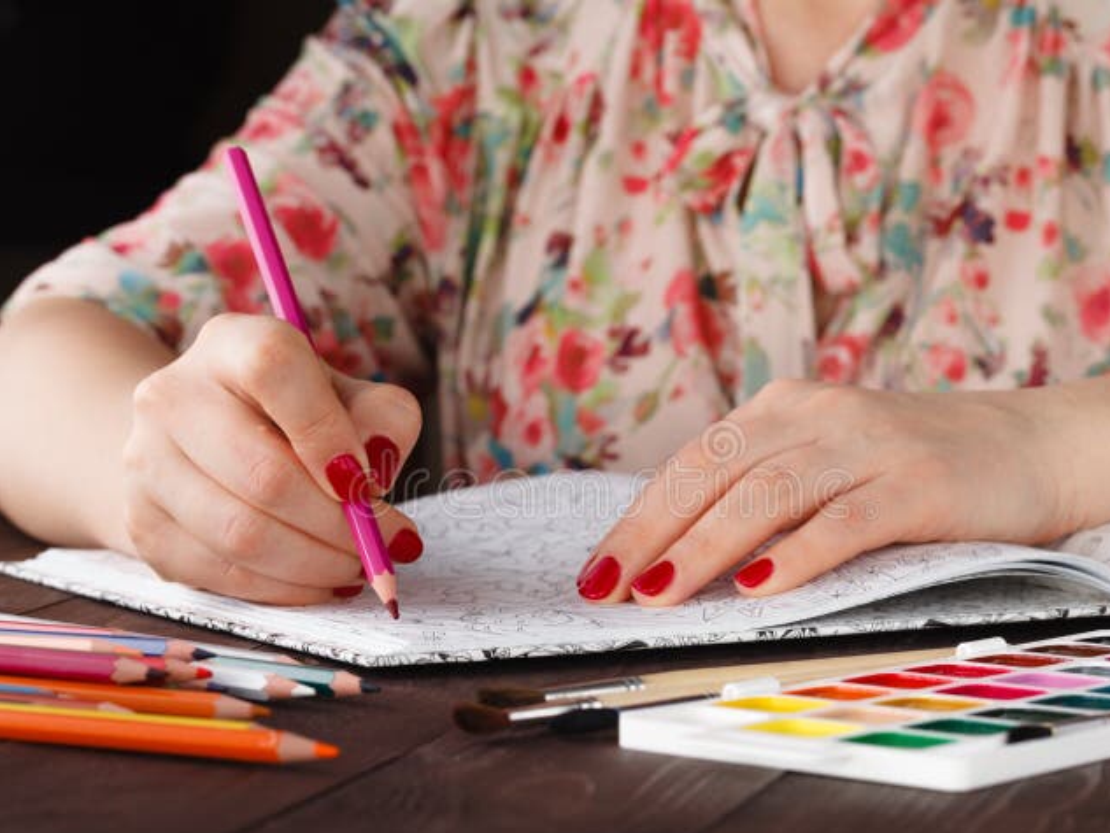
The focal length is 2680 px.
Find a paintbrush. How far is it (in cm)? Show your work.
Pixel: (702, 679)
Edge pixels: (477, 700), (947, 651)
Size in pixels = √((947 − 477)² + (700 − 651)²) = 473 px
Real size ≈ 12.1 cm
Distance = focal length × real size / size in pixels = 2680 × 12.1 / 473 = 68.6 cm
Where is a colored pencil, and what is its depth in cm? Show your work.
Pixel: (298, 321)
Edge pixels: (232, 149), (397, 616)
Size in pixels = √((397 − 232)² + (616 − 149)²) = 495 px
Real size ≈ 14.8 cm
Distance = focal length × real size / size in pixels = 2680 × 14.8 / 495 = 80.1 cm
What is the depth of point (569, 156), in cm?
117.9
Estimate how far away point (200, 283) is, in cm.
107.0
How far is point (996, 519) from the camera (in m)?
0.83
